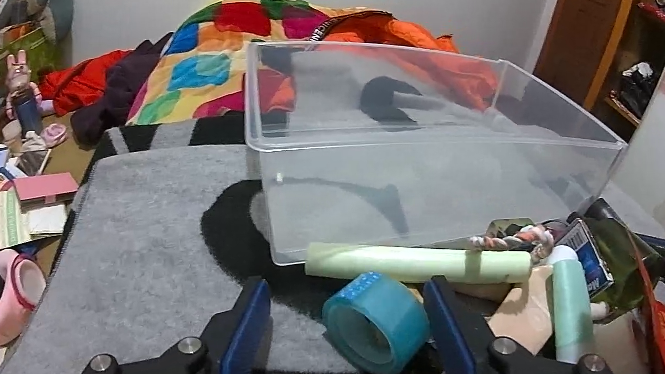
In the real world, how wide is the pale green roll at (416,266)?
around 1.6 cm
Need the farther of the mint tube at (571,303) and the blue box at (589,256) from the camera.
the blue box
